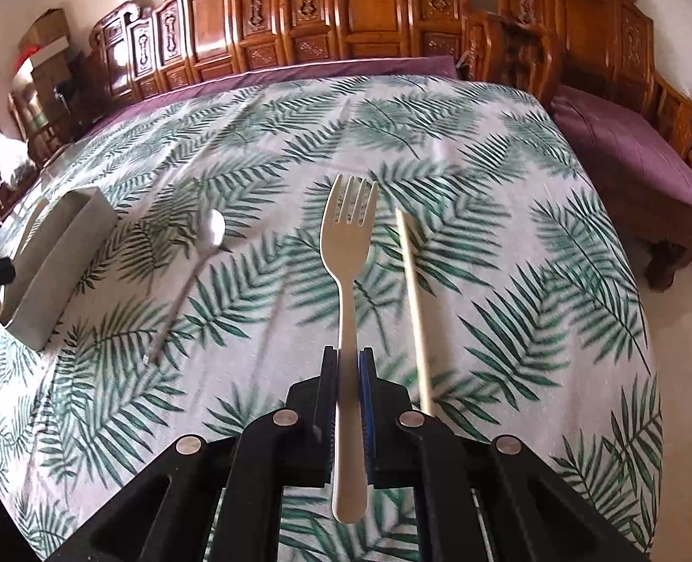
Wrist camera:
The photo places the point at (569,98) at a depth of 60.9cm.
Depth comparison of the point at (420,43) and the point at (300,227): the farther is the point at (420,43).
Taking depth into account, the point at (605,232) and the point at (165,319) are 40.0cm apart.
